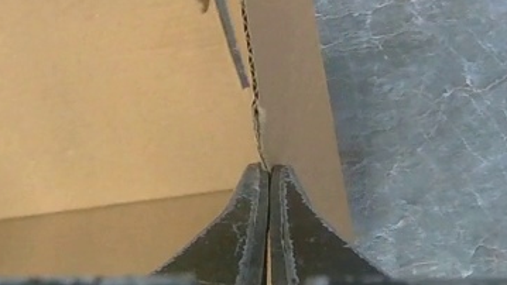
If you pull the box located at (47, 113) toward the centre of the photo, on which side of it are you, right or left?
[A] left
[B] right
[B]

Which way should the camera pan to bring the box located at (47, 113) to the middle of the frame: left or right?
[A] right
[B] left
[B]

